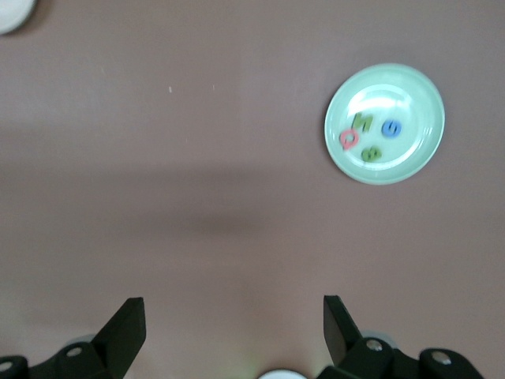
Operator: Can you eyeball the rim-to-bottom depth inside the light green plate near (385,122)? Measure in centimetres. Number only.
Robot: 2.1
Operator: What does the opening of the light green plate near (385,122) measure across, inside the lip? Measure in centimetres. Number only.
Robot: 18.9
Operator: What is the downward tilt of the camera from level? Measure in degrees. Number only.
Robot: 76
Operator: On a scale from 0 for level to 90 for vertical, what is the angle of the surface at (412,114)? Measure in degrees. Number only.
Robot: 3
